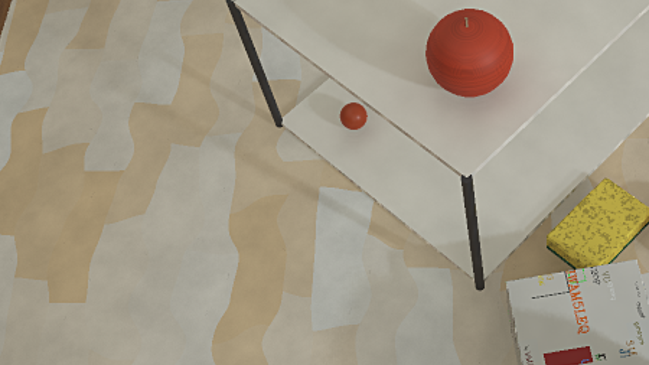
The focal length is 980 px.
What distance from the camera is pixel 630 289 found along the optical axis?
0.875 metres

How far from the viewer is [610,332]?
2.813 ft

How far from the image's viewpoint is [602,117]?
1.065 metres

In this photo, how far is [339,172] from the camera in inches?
43.29

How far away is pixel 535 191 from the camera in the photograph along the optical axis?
1.032 m

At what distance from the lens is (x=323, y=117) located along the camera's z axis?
3.727 feet

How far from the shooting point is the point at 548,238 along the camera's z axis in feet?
3.219

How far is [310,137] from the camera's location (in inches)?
44.26

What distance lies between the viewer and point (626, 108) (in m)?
1.065
